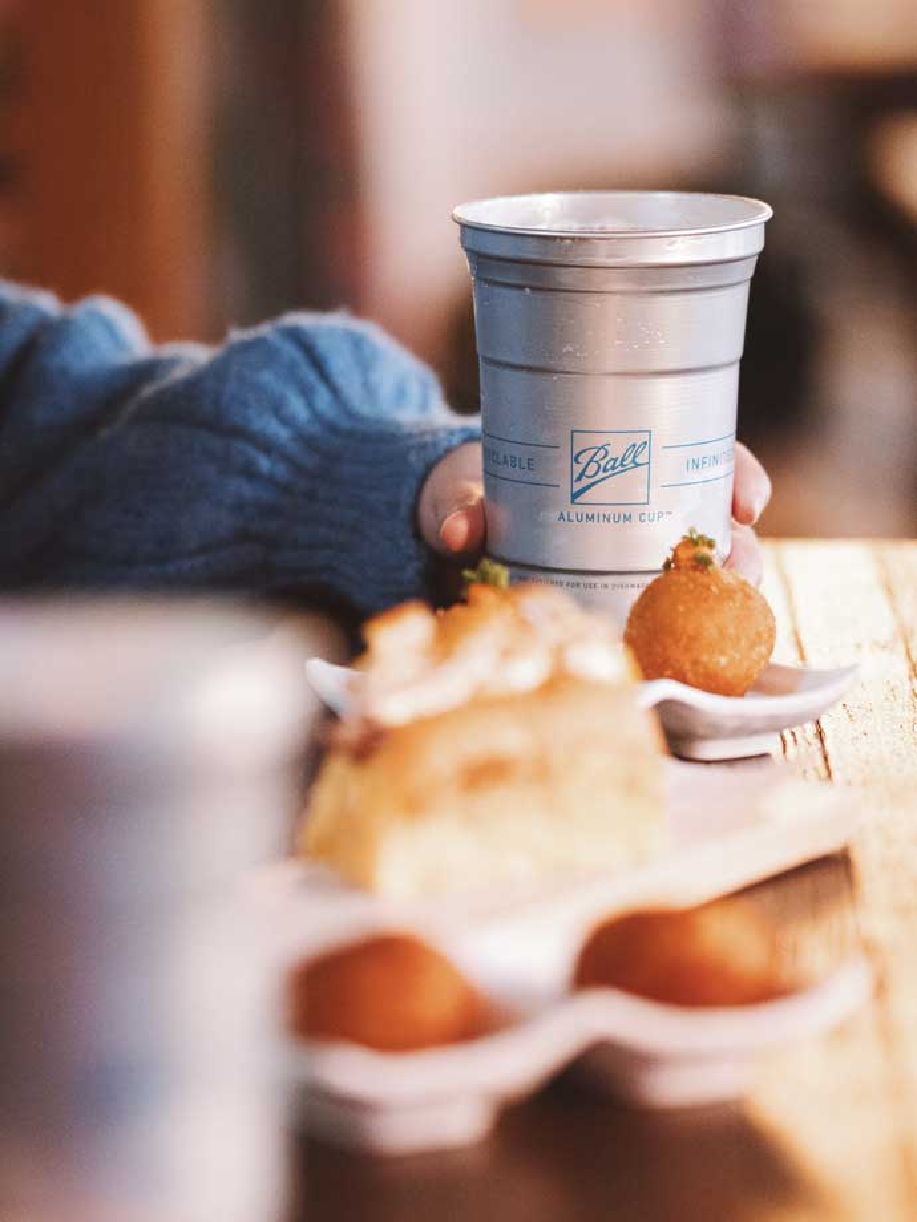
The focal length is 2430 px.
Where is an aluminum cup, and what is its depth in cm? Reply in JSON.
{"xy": [609, 375], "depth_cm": 70.9}
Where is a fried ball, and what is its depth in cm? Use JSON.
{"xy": [683, 958], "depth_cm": 52.7}
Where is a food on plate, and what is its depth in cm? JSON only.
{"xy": [488, 751], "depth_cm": 56.6}
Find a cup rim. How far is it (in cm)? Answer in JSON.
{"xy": [614, 233], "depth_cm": 69.0}
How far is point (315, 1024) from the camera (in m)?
0.507
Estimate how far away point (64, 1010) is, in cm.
44.6
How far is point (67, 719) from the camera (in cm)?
37.8
